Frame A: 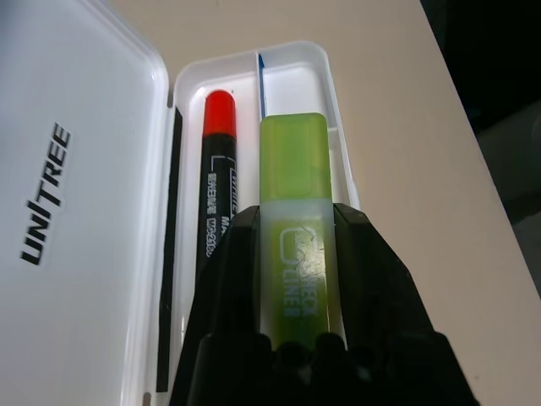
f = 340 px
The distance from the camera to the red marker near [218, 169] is 16 cm.
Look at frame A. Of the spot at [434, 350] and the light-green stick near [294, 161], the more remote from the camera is the light-green stick near [294, 161].
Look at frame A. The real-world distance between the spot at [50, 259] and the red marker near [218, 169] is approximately 7 cm.
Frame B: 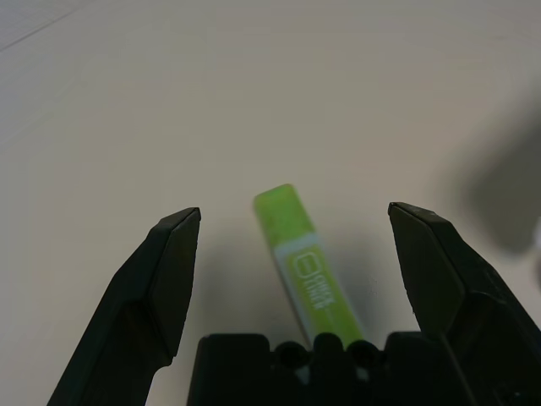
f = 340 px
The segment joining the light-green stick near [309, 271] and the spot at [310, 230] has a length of 2 cm.
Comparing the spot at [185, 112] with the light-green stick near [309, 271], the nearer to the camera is the light-green stick near [309, 271].
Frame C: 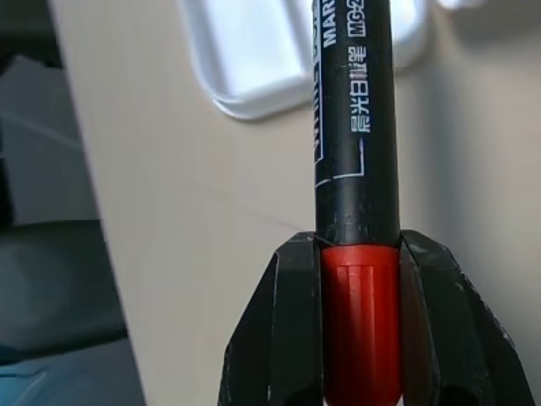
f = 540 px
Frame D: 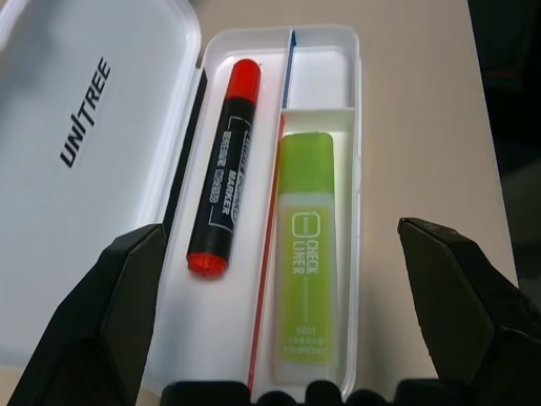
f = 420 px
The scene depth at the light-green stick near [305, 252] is 17 cm.
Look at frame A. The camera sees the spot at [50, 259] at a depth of 11 cm.
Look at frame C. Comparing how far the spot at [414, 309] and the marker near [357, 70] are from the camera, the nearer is the spot at [414, 309].
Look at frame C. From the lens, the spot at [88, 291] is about 38 cm away.
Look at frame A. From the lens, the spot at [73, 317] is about 12 cm away.
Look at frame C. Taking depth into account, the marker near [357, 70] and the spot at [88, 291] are 31 cm apart.
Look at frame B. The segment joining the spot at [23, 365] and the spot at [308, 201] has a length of 16 cm.
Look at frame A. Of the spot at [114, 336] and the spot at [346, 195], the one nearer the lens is the spot at [114, 336].
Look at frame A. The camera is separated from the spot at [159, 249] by 15 cm.
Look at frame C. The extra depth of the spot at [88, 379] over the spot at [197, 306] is 76 cm.
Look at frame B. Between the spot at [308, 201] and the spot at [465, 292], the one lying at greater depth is the spot at [308, 201].
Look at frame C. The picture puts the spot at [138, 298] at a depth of 21 cm.
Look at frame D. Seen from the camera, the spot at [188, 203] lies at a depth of 19 cm.
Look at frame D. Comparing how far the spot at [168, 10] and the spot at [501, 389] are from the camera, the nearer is the spot at [501, 389].
